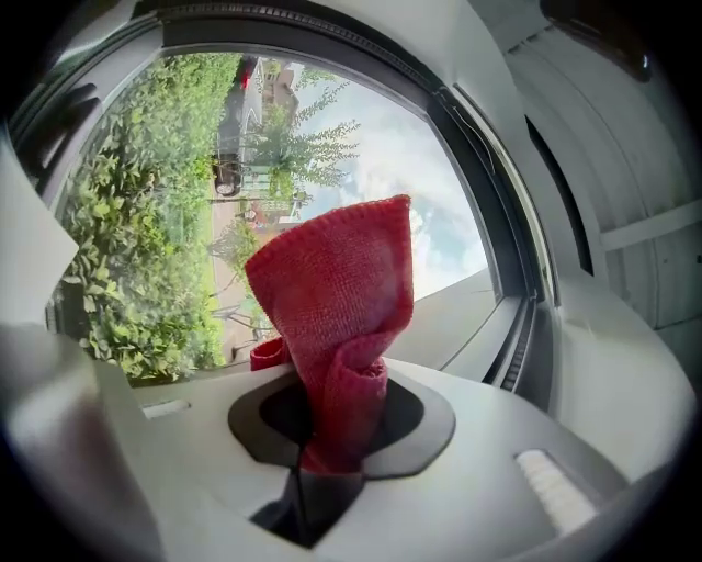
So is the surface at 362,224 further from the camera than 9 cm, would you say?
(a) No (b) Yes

a

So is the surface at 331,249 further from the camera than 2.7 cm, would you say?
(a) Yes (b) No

a

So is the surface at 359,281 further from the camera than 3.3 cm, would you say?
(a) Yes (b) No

a

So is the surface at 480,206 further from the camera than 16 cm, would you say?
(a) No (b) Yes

b

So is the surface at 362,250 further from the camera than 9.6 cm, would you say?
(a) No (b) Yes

a

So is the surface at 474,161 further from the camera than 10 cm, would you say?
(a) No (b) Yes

b

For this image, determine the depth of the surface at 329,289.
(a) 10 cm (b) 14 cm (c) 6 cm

c

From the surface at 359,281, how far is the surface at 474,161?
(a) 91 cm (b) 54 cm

b

